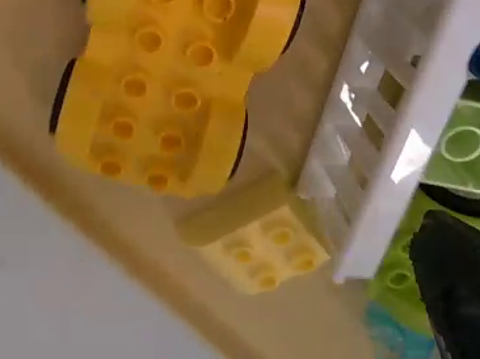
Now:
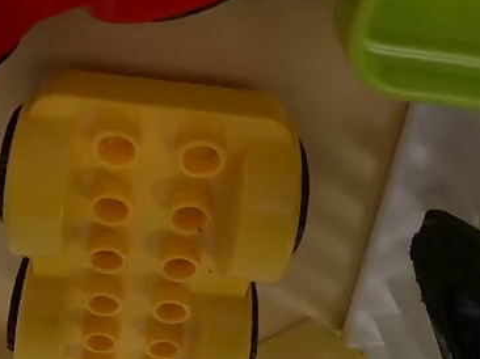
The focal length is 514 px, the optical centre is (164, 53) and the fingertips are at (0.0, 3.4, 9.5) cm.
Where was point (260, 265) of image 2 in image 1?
[263, 51]
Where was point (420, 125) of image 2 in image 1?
out of view
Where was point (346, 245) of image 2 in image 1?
[310, 93]
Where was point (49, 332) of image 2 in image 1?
[91, 103]
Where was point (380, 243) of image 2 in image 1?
[338, 81]
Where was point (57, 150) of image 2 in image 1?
out of view
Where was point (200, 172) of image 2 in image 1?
out of view
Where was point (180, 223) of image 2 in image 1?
[211, 10]
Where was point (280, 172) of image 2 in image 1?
out of view
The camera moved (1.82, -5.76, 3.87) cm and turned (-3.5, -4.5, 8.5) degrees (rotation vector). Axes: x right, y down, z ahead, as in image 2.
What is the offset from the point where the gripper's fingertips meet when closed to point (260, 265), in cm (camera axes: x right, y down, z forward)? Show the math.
Same point in image 1: (263, 51)
Lens distortion: small
Without the rotation = (263, 51) rotated by (3.5, 4.5, -8.5) degrees = (302, 1)
Disparity in y = 1 − 265 = -264 px
Pixels from centre = 1 − 53 = -52 px
Depth = (focal length × move down − pixels from centre × move ahead) / disparity = (514 × (-5.76) − (-52) × 3.87) / (-264) = (-2960.64 − (-201.24)) / (-264) = -2759.4 / (-264) = 10.5 cm
Right of the camera = (x − centre x) × depth / focal length = (260 − 164) × 10.5 / 514 = 2.0 cm
Down from the camera = (y − centre y) × depth / focal length = (265 − 53) × 10.5 / 514 = 4.3 cm
From the fingertips = (right, down, depth) − fingertips = (2.0, 4.3, 10.5) − (0.0, 3.4, 9.5) = (2.0, 0.9, 1.0) cm
Would closing now pinch that exact spot? maybe
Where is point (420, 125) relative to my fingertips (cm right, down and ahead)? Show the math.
Same point in image 1: out of view, so can't triangulate
Depth ≈ 10.8 cm
Right of the camera = (x − centre x) × depth / focal length = (420 − 164) × 10.8 / 514 = 5.4 cm
Down from the camera = (y − centre y) × depth / focal length = (125 − 53) × 10.8 / 514 = 1.5 cm
From the fingertips = (right, down, depth) − fingertips = (5.4, 1.5, 10.8) − (0.0, 3.4, 9.5) = (5.4, -1.9, 1.3) cm
Would closing now pinch that exact spot? no
